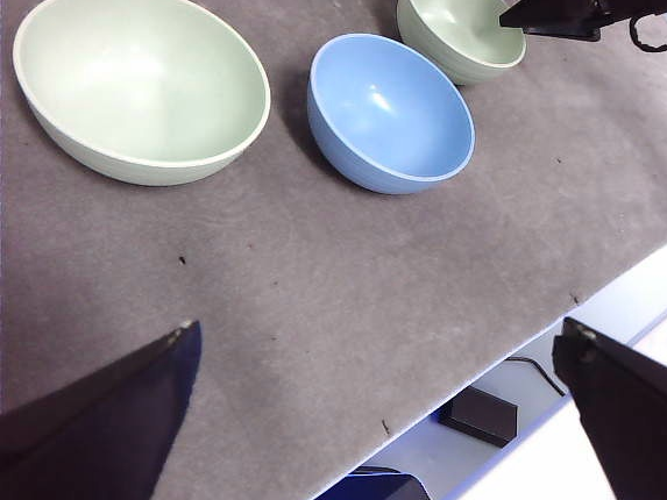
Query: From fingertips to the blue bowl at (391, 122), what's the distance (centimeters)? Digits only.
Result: 34.7
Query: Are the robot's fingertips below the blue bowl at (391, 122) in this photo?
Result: yes
